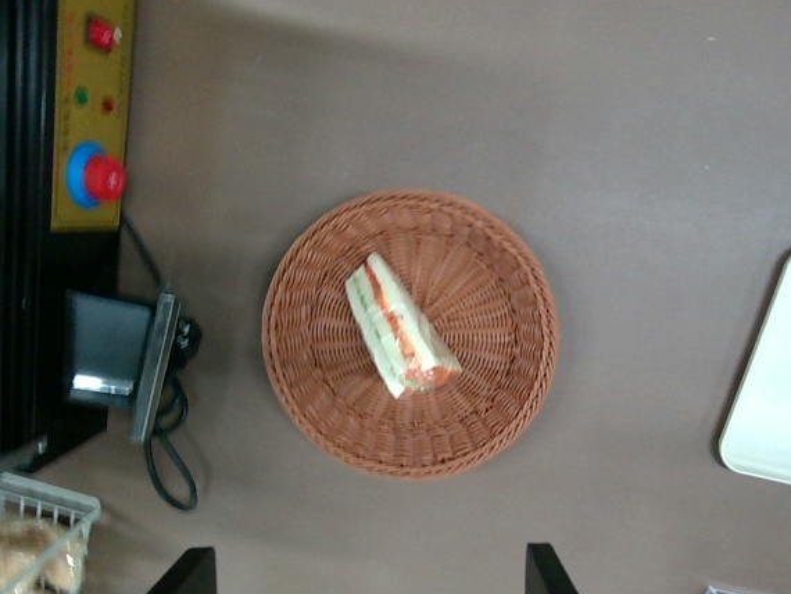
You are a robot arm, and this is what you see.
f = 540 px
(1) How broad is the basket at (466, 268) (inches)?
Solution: About 11.4 inches.
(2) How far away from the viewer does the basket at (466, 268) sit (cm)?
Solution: 55.5 centimeters from the camera.
